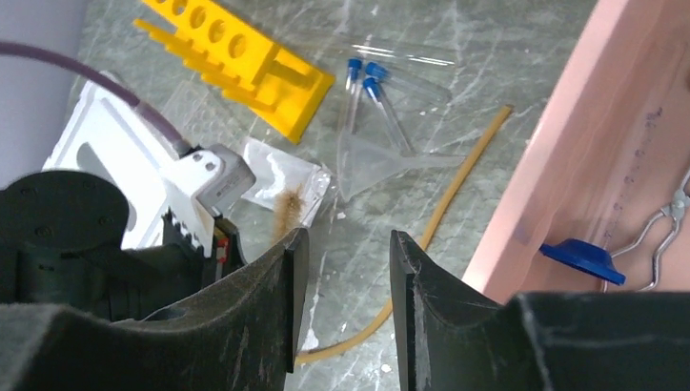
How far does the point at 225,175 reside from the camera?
11.10 inches

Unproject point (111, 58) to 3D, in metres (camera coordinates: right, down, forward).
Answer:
(-0.335, -0.196, 0.602)

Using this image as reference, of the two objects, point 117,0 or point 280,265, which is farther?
point 117,0

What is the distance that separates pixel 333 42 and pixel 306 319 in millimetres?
278

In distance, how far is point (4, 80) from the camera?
1.963 feet

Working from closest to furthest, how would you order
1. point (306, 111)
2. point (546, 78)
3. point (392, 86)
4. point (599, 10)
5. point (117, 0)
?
point (599, 10), point (546, 78), point (392, 86), point (306, 111), point (117, 0)

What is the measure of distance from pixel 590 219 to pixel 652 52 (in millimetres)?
126

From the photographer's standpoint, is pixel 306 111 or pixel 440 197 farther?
pixel 306 111

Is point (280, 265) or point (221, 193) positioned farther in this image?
point (221, 193)

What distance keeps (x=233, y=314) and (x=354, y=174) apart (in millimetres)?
322

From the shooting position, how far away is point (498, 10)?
339 millimetres

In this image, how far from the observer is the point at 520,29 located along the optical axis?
0.329 metres

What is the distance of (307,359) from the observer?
1.323 ft

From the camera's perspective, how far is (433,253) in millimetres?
351

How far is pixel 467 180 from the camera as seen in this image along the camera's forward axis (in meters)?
0.341

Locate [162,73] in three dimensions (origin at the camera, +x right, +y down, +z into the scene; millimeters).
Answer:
(-236, -158, 543)

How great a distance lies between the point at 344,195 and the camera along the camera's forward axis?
1.303ft

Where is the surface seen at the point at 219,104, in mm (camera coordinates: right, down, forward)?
(-146, -106, 487)

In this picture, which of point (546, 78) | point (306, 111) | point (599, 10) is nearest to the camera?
point (599, 10)

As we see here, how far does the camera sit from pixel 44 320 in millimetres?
35

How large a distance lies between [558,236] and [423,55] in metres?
0.193

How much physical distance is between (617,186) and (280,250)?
9.93 inches

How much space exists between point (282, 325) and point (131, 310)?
0.674 feet
